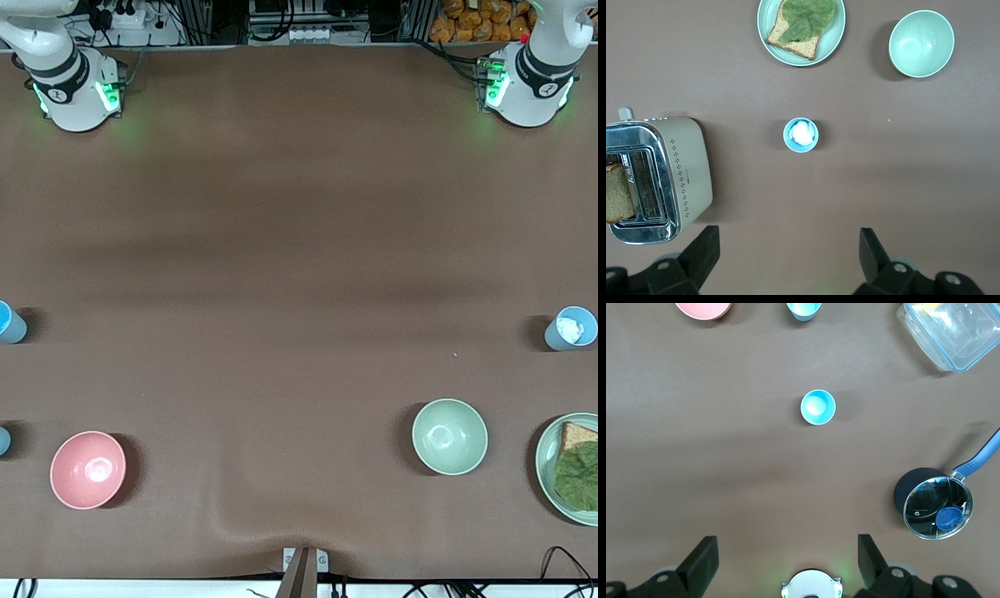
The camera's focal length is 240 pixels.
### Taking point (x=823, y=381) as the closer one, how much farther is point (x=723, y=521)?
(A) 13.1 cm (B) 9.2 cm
B

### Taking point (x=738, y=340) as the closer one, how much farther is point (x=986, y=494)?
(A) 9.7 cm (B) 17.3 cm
A

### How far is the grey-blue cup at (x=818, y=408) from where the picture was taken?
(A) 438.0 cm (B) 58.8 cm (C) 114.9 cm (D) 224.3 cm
B

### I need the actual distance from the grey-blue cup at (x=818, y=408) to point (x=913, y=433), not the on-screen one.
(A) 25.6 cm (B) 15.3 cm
A

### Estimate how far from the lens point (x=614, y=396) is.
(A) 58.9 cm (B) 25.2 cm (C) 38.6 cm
A

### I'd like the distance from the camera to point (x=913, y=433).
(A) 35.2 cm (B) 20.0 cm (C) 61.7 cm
C

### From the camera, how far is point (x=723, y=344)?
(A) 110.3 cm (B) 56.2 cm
B

